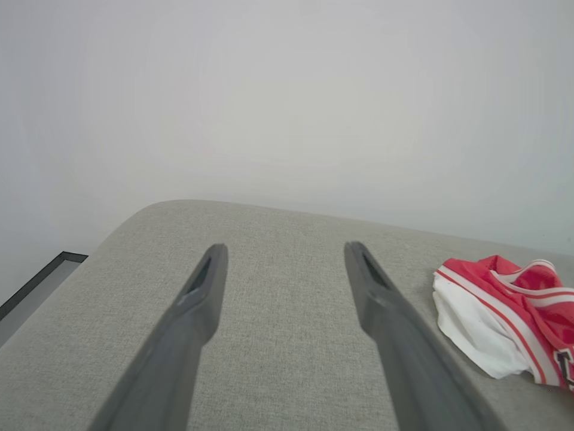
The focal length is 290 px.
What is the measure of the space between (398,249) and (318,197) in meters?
0.248

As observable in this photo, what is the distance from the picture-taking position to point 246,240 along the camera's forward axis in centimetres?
40.1

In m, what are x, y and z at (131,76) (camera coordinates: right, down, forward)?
(-0.278, -0.248, 0.512)

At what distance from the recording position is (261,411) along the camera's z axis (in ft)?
0.735

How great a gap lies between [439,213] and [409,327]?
0.628 m

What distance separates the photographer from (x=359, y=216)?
0.631 metres

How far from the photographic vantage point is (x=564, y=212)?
1.995ft

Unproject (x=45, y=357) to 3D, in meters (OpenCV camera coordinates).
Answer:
(-0.209, 0.123, 0.248)

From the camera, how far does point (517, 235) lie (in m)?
0.640

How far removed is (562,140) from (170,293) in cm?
72.3

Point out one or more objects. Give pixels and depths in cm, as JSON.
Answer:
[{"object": "dark lettering", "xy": [564, 364], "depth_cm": 23.1}]

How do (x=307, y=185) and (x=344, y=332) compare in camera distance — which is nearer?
(x=344, y=332)

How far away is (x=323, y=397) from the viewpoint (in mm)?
233

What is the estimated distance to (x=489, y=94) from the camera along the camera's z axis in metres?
0.500

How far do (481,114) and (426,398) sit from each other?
606 millimetres

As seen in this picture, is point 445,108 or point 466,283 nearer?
point 466,283

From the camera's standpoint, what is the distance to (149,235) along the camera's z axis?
0.405m

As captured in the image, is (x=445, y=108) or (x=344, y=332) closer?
(x=344, y=332)
